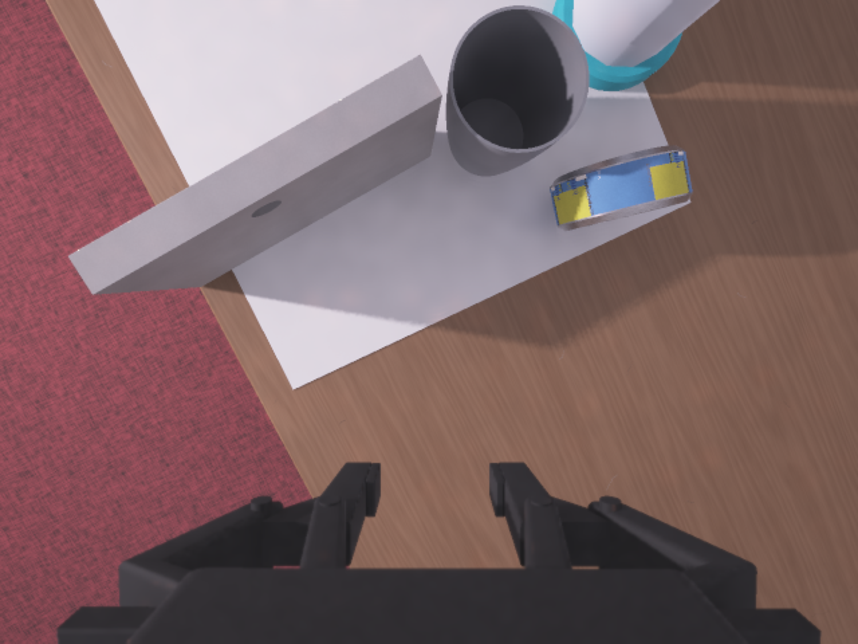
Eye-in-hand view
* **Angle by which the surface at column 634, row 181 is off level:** 11°
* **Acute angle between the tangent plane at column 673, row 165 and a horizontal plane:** 27°
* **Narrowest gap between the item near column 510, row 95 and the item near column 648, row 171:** 2.2 centimeters
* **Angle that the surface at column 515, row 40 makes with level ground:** 87°
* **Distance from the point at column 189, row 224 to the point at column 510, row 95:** 23.2 centimeters
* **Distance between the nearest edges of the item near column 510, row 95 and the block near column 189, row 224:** 0.7 centimeters
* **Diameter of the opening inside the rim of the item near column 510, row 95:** 6.9 centimeters
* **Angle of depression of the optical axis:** 84°
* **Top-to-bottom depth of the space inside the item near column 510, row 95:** 10.6 centimeters
